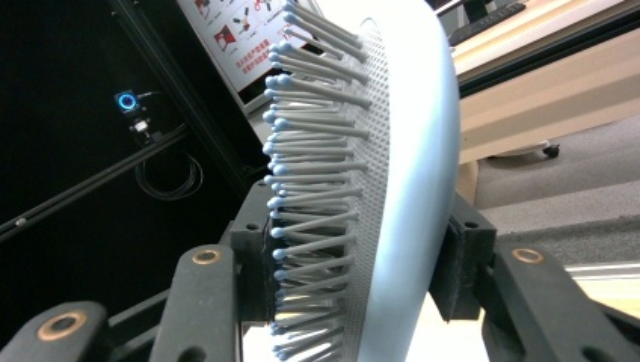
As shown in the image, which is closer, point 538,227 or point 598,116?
point 598,116

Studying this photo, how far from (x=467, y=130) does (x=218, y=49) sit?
3.697 feet

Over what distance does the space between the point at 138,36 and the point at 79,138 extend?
1.441ft

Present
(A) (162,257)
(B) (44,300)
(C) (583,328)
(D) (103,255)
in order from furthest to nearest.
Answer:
(A) (162,257) > (D) (103,255) > (B) (44,300) > (C) (583,328)

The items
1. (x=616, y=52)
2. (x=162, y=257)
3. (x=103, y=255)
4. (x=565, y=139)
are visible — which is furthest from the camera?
(x=565, y=139)

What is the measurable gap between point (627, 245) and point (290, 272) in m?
1.36

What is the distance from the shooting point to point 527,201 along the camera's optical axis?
142.0 centimetres

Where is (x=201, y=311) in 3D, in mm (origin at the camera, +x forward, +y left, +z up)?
(61, 22, -24)

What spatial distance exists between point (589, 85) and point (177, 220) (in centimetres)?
156.8

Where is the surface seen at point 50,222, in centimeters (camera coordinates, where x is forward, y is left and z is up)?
(107.0, 88.4, -13.8)

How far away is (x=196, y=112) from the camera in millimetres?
1374

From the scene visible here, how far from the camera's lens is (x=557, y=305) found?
6.1cm

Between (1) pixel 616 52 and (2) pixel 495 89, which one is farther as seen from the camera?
(2) pixel 495 89

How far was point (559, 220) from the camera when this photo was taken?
124.1 centimetres

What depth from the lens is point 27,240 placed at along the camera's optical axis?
1019 millimetres

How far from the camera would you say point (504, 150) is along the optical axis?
4.103 feet

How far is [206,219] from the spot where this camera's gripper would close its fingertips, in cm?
146.2

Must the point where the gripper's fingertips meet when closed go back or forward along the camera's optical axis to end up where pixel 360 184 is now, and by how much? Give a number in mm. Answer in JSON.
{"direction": "back", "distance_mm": 29}

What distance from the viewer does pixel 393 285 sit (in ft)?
0.25

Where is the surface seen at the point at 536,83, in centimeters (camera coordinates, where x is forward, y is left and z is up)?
(107.7, -71.9, 32.1)

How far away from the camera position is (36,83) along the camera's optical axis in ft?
3.56

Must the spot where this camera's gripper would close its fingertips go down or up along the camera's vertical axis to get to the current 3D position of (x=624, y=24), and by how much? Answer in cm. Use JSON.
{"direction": "up", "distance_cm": 33.2}

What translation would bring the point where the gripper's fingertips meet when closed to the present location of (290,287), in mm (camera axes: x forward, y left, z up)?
(-23, 17, -23)

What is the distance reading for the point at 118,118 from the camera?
1253mm

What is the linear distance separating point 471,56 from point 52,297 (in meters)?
1.56

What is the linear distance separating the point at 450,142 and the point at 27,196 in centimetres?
135.3
